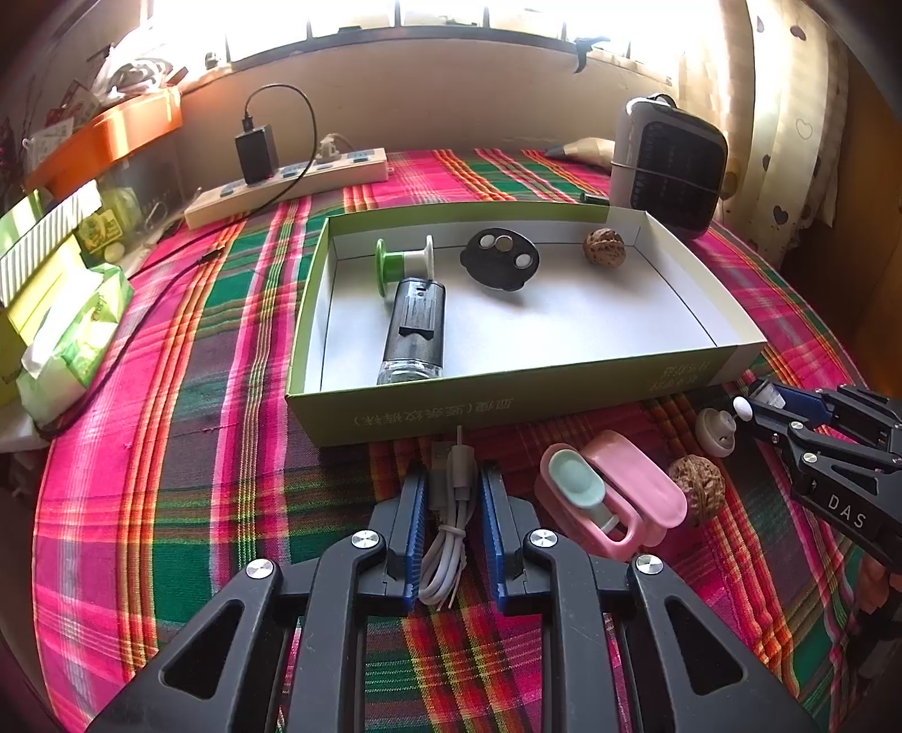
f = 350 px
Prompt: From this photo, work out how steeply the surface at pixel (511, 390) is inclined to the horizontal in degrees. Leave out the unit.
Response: 89

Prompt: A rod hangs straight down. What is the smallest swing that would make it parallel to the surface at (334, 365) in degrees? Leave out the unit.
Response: 87

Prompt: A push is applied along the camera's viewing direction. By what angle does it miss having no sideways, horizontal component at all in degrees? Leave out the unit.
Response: 41

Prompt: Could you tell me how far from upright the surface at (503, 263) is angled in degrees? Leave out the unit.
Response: 57

